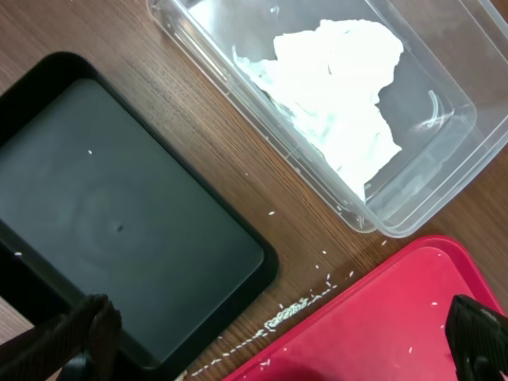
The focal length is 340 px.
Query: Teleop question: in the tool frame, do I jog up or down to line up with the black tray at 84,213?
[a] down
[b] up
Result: a
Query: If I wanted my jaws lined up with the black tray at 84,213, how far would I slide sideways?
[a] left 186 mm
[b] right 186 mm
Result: a
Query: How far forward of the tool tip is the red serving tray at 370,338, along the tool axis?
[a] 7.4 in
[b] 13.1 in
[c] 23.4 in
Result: a
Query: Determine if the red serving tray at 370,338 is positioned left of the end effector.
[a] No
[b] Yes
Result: a
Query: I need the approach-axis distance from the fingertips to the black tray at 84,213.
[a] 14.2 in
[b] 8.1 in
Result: b
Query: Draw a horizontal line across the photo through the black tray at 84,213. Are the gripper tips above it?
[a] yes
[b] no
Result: b
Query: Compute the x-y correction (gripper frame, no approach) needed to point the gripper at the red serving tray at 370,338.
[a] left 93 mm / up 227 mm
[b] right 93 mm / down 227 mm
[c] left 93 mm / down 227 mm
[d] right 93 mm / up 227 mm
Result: b
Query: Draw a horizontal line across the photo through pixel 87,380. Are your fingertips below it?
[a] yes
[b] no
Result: b
